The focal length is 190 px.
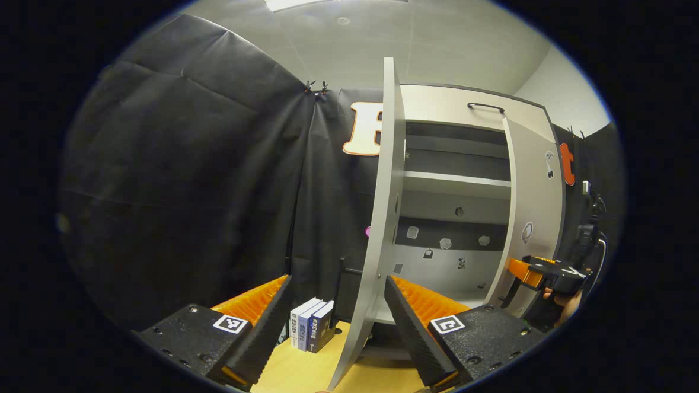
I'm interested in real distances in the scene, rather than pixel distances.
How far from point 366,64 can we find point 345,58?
9.16 inches

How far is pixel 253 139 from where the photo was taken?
19.52 inches

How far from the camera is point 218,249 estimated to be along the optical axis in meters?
0.416

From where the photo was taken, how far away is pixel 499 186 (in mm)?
369

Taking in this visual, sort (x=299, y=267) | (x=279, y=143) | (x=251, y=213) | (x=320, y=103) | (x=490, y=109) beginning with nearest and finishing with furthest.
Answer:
(x=490, y=109)
(x=251, y=213)
(x=279, y=143)
(x=299, y=267)
(x=320, y=103)

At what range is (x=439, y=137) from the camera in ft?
1.585

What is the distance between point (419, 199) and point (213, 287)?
752 millimetres

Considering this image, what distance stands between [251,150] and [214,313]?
0.541 meters

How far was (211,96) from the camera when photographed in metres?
0.327

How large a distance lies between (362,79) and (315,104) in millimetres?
1508

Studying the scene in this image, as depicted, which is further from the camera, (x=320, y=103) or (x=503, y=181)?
(x=320, y=103)

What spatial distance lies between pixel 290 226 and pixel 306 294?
36.2 centimetres

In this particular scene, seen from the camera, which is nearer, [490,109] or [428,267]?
[490,109]

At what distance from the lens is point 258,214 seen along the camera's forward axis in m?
0.555

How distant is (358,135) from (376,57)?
1.491 metres

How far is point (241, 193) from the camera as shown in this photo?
1.587 feet

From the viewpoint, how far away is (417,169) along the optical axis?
0.662m

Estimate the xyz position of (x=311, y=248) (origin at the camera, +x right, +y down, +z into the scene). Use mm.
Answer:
(-149, 236, 717)

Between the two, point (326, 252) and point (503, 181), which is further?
point (326, 252)

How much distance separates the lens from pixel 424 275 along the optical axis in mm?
589

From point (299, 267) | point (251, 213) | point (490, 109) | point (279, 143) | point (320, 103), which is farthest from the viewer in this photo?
point (320, 103)

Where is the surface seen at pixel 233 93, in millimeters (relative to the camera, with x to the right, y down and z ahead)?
(-325, -332, 385)

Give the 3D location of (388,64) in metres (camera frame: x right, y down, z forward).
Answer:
(0.054, -0.197, 0.190)
